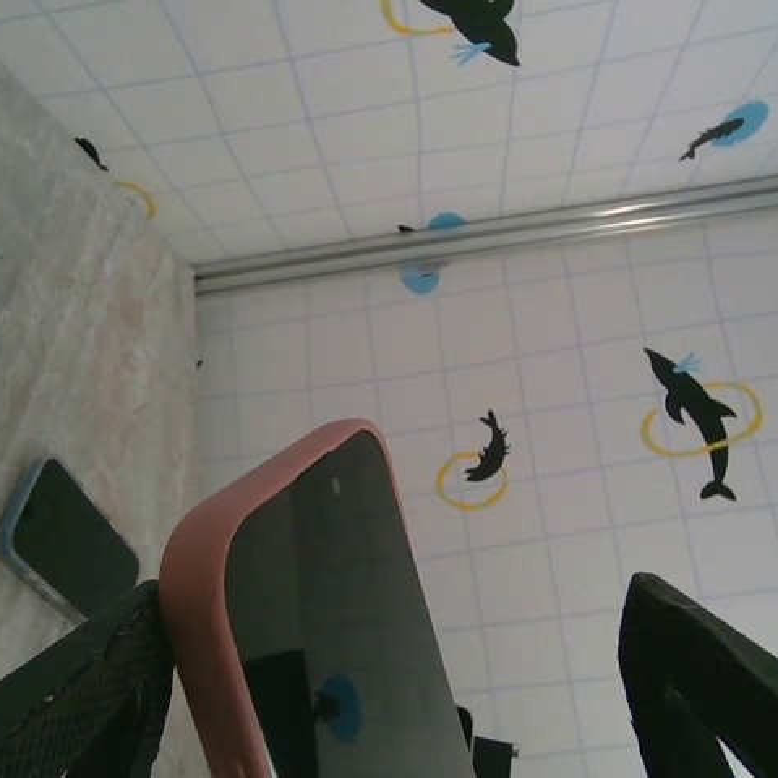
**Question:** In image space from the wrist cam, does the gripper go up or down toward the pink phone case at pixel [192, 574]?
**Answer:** Up.

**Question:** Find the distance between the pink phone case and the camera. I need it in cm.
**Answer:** Approximately 8.5 centimeters.

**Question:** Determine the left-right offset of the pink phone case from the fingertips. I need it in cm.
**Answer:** 2.8 centimeters left.

